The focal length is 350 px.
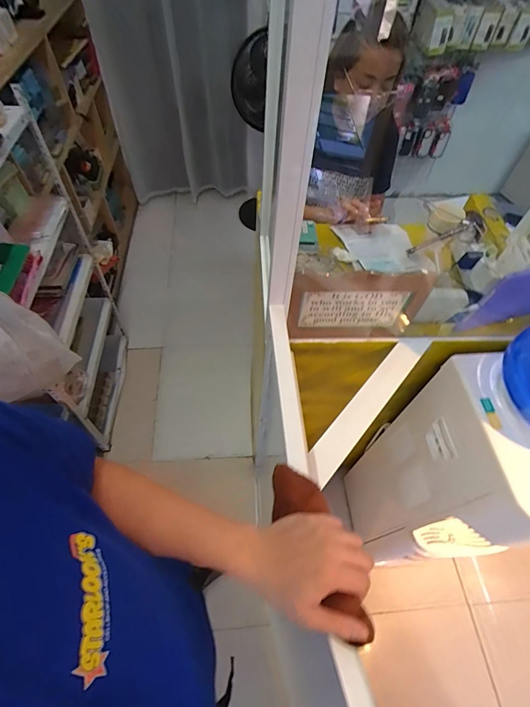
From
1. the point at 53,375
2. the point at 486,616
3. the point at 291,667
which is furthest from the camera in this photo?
the point at 486,616

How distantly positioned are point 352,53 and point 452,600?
69.30 inches

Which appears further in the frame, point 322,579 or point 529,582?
point 529,582

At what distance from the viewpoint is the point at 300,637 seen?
1175mm

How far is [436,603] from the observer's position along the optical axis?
1.27 meters

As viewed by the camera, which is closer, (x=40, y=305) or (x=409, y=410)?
(x=409, y=410)

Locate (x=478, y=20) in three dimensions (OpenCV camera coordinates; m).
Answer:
(1.055, -1.646, 1.755)

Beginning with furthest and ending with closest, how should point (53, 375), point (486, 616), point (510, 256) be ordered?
point (486, 616), point (53, 375), point (510, 256)

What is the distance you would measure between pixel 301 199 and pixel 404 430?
716 millimetres

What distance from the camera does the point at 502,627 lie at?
127.3 cm

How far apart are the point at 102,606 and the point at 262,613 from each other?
1.22m

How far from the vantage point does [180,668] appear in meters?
0.36

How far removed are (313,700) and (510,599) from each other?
0.81m

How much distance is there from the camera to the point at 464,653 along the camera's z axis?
1.21 m

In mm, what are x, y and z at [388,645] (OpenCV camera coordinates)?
(436, 1033, 1253)

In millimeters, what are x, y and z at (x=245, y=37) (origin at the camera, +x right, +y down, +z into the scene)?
(-92, -1505, 1689)

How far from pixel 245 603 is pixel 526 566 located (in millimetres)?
1072

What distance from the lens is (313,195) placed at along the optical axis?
3.971 feet

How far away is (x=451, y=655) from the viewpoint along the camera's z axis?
1.21m

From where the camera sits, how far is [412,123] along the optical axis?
83.38 inches

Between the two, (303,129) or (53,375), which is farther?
(53,375)

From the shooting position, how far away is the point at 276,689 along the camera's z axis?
1.14 m

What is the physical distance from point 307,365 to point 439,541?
0.62 m
